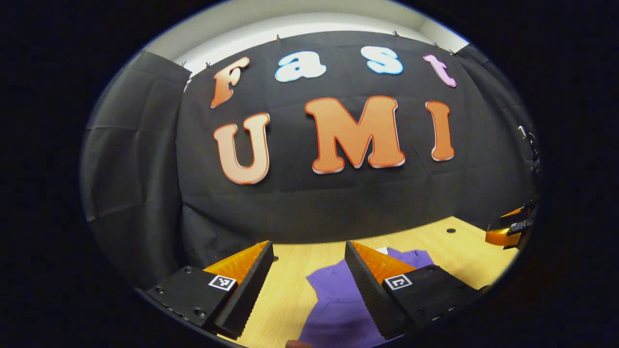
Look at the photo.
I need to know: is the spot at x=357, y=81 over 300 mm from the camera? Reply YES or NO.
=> YES.
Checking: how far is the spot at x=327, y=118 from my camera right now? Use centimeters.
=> Approximately 59.2 cm.
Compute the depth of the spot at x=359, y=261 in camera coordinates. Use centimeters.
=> Approximately 9.9 cm.
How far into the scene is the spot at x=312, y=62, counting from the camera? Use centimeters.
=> Approximately 57.7 cm.
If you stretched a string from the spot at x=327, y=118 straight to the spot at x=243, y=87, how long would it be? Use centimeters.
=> Approximately 51.2 cm.
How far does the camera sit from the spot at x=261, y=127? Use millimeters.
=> Approximately 656 mm.
